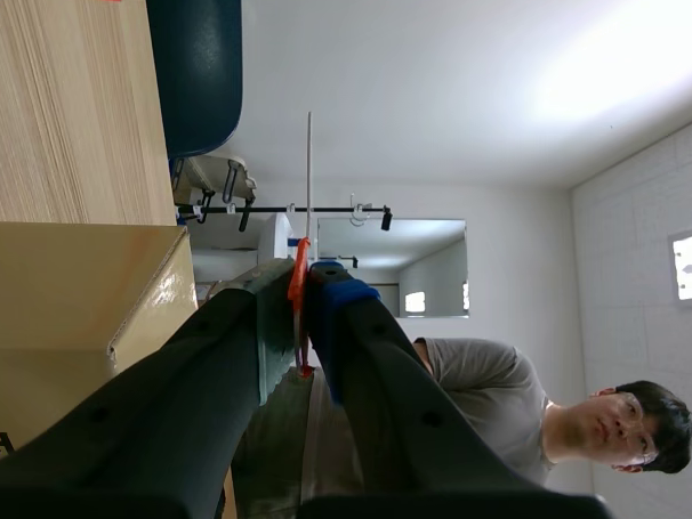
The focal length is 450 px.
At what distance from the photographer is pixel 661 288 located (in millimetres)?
2006

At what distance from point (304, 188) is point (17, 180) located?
240.4cm

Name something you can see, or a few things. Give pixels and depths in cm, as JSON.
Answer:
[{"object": "box", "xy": [77, 299], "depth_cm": 16.9}, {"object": "person", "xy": [493, 406], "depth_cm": 87.8}]

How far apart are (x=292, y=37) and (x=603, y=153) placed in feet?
5.454

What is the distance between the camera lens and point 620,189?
2.265m

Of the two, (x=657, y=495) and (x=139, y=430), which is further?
(x=657, y=495)

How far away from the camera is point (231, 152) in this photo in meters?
2.193

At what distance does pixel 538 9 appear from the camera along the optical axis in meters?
1.261

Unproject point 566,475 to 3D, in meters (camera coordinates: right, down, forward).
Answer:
(1.238, 1.211, 2.464)

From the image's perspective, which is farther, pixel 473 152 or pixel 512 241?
pixel 512 241

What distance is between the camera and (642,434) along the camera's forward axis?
0.816 meters

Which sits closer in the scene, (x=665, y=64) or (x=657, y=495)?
(x=665, y=64)

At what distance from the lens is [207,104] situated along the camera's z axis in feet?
1.771

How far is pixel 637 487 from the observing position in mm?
2136

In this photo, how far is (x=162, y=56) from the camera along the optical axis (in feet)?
1.617

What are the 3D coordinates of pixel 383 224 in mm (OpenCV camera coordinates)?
(161, -153, 1941)

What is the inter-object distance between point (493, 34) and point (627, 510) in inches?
91.52

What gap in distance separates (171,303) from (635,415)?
92.5 centimetres
